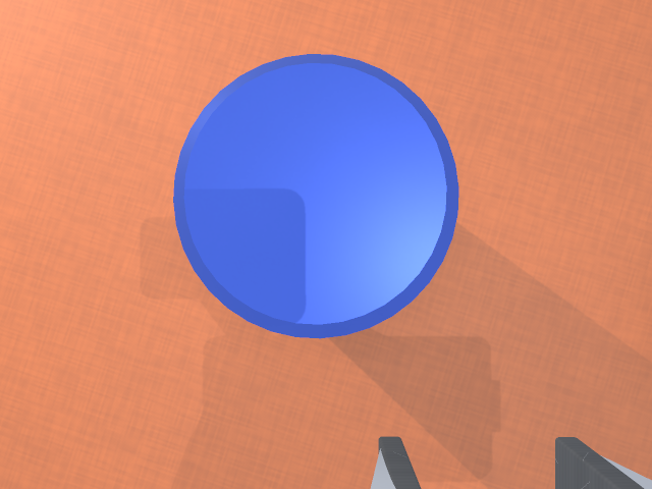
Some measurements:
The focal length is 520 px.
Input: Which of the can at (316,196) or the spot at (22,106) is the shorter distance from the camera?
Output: the can at (316,196)
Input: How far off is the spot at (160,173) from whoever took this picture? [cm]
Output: 24.2 cm
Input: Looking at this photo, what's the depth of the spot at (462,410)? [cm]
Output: 23.5 cm
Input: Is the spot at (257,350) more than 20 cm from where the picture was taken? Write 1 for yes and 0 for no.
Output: 1
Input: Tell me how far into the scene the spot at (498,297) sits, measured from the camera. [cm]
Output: 23.7 cm
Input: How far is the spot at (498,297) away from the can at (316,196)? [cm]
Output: 13.9 cm
